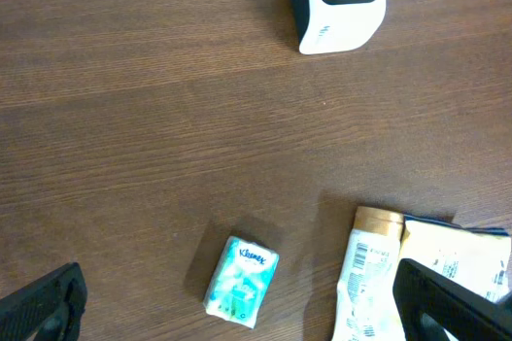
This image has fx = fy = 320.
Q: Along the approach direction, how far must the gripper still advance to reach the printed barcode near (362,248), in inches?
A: Still 7.5 in.
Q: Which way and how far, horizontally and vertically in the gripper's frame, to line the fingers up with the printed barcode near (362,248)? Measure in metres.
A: Go 0.128 m to the right and 0.152 m down.
